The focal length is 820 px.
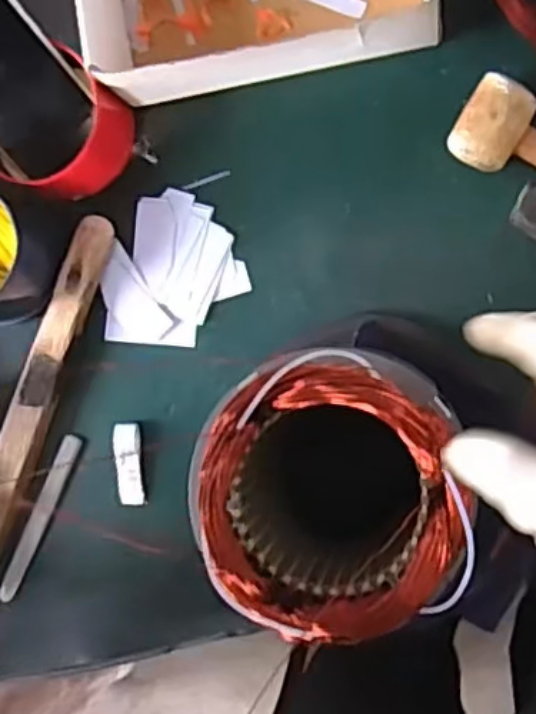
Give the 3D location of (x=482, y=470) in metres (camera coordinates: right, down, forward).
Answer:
(0.091, 0.047, 0.343)

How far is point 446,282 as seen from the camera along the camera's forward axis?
1.943 ft

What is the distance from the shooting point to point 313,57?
0.556 m

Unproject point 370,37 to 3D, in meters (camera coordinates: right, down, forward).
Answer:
(0.072, -0.221, 0.548)

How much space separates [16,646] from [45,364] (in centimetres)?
21.1

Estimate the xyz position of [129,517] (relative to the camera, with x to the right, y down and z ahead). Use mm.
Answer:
(-101, 117, 638)

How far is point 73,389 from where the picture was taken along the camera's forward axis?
0.650 meters

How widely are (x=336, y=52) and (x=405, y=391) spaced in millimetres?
260

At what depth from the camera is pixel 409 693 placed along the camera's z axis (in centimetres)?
89.2

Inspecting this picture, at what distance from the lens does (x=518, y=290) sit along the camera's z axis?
22.52 inches

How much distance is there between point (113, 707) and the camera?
148.5cm

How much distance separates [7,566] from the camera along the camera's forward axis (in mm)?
656

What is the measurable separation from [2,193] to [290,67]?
0.218m

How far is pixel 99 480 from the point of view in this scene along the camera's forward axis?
641 millimetres

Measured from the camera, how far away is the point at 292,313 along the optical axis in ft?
2.028
